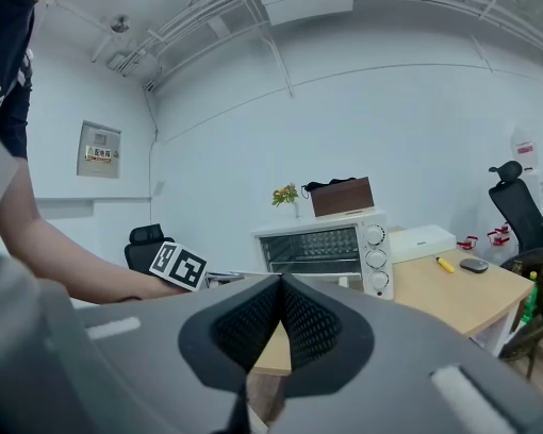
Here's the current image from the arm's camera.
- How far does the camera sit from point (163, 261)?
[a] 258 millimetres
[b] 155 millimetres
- a
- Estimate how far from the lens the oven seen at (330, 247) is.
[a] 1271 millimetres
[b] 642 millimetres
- b
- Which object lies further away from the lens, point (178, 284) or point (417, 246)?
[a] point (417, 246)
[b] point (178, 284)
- a
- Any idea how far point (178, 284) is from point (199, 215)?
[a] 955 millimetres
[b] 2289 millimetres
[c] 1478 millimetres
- c
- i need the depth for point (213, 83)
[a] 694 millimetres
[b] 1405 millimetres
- b
